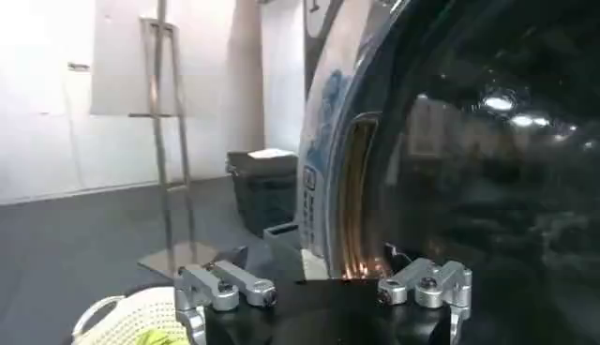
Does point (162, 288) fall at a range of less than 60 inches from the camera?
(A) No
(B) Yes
(B)
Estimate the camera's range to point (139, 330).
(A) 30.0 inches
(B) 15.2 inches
(A)
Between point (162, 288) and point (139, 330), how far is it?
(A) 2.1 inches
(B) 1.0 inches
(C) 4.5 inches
(C)
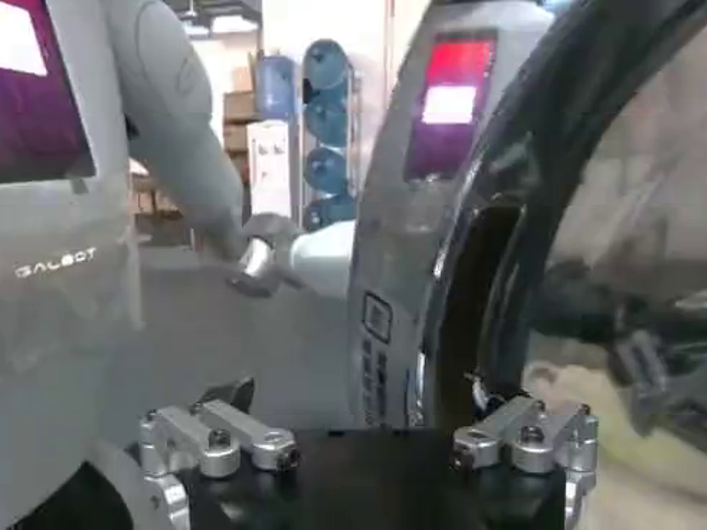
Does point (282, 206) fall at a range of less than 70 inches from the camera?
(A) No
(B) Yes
(A)
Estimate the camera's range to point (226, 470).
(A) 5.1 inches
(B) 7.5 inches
(A)
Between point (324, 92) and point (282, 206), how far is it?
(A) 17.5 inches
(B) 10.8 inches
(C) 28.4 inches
(C)
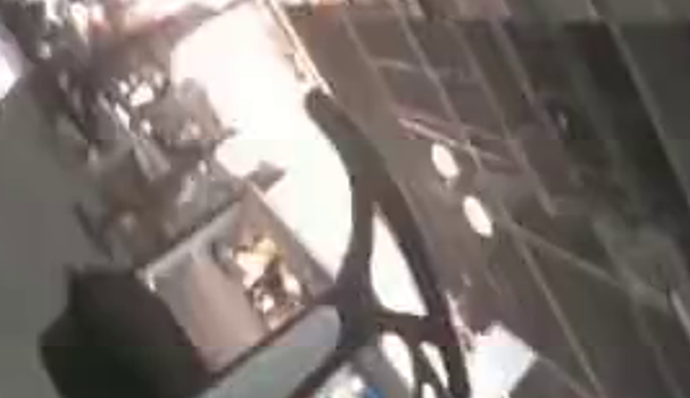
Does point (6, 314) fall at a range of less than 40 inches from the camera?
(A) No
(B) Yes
(A)
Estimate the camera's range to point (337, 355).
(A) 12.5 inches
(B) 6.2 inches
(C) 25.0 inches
(C)
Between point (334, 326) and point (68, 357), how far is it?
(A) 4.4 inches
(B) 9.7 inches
(B)
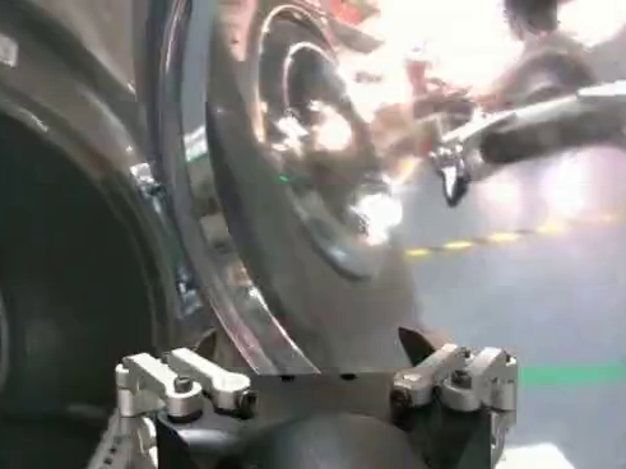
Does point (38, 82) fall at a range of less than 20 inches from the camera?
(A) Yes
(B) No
(A)
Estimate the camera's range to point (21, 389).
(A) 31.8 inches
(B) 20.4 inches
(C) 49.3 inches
(A)
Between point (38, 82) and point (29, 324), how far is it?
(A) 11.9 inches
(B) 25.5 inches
(B)
